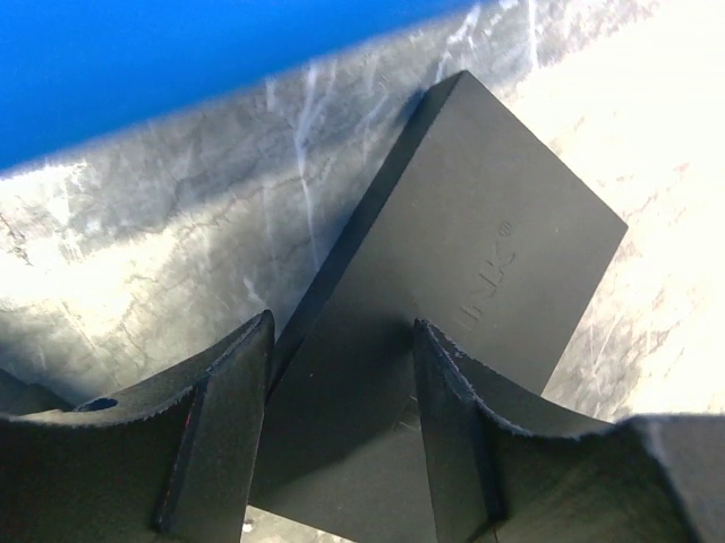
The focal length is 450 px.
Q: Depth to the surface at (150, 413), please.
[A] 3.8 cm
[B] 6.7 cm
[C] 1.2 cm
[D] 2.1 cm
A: B
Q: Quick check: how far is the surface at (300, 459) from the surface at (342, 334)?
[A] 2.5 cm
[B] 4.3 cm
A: B
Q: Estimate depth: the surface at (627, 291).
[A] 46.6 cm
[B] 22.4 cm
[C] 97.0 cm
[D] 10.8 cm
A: B
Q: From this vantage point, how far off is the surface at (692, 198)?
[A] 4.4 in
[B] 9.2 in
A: B
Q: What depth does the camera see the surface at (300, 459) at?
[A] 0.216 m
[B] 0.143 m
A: B
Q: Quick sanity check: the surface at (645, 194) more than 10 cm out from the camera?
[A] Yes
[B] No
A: A
